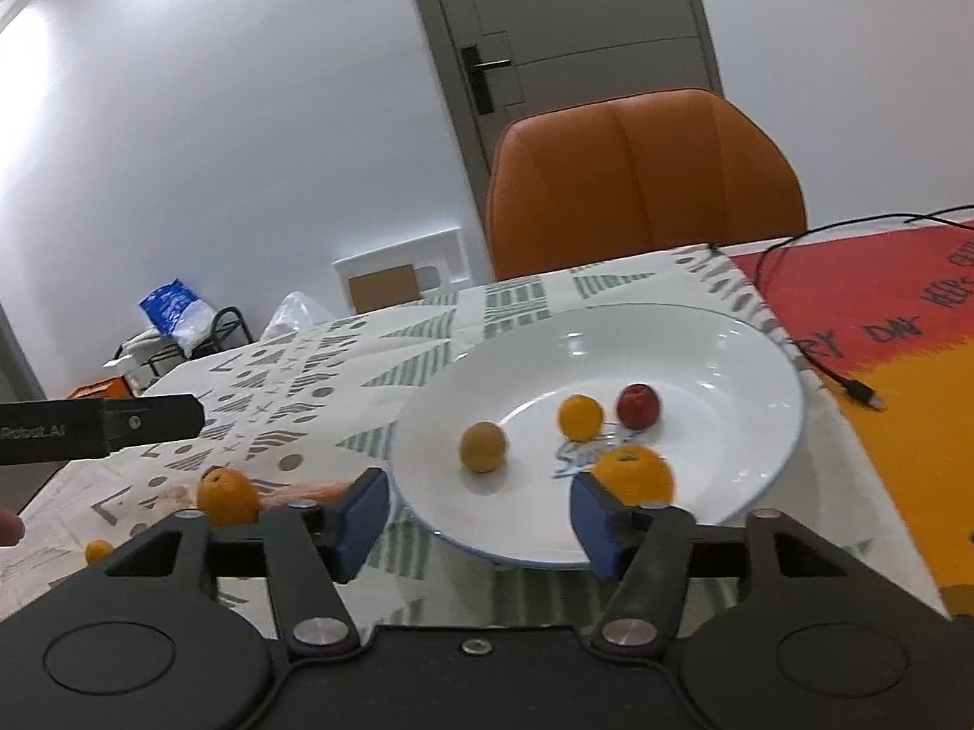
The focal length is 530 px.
**Question:** In the camera image, the brownish fruit near (481,446) is absent from which side of the red fruit near (637,404): right or left?
[A] right
[B] left
**Answer:** A

**Question:** From the camera's view, a person staring at the brownish fruit near (481,446) hears 'look at the red fruit near (637,404)'. Which way do they turn, left or right?
[A] left
[B] right
**Answer:** B

**Question:** Suppose the robot wants the white plate near (728,339) dead centre in its view. Should it rotate the camera left or right?
[A] left
[B] right
**Answer:** B

